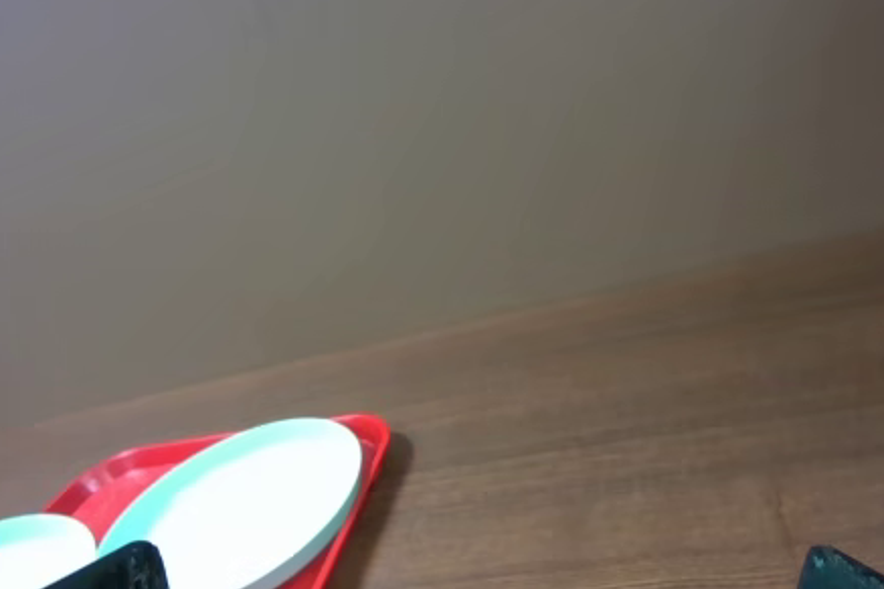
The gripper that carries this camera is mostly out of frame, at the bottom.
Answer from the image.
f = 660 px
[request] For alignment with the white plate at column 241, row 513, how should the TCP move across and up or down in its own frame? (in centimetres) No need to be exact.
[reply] left 17 / down 23
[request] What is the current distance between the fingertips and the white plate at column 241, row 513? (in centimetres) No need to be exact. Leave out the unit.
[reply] 40
